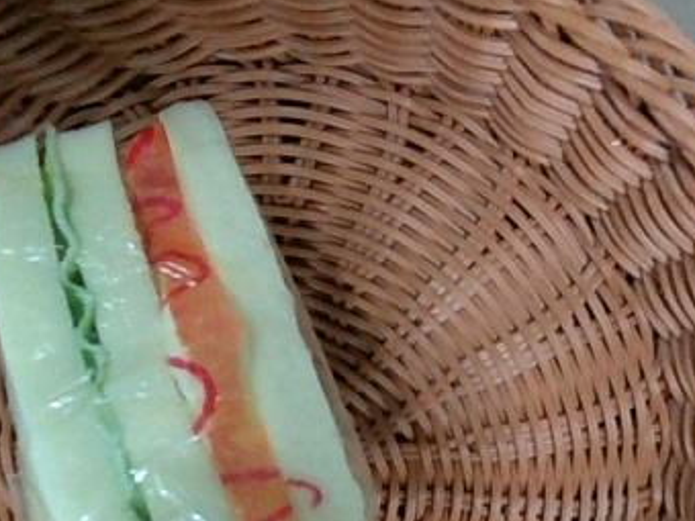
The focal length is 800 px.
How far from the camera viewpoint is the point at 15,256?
0.478 feet

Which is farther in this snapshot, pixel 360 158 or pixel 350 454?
pixel 360 158

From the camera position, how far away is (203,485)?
0.124 metres

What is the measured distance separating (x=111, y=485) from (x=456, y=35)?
0.116 metres

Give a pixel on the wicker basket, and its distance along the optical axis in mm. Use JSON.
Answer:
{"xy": [634, 350], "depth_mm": 204}

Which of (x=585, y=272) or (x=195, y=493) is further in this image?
(x=585, y=272)

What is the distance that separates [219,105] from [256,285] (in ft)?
0.288

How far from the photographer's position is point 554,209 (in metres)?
0.204

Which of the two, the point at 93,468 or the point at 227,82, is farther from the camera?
the point at 227,82

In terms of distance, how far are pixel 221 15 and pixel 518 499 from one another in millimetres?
145

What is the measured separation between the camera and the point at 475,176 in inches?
8.14

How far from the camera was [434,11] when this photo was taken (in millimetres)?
175

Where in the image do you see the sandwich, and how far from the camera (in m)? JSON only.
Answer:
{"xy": [176, 491], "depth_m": 0.124}

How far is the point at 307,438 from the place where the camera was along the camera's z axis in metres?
0.128

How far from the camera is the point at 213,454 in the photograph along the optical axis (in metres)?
0.126

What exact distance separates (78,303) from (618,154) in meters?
0.116

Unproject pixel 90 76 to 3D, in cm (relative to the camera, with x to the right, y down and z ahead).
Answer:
(-6.3, -4.5, 21.0)

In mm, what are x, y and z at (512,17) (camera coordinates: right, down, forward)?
(34, -50, 166)

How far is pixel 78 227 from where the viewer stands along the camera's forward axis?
0.482ft
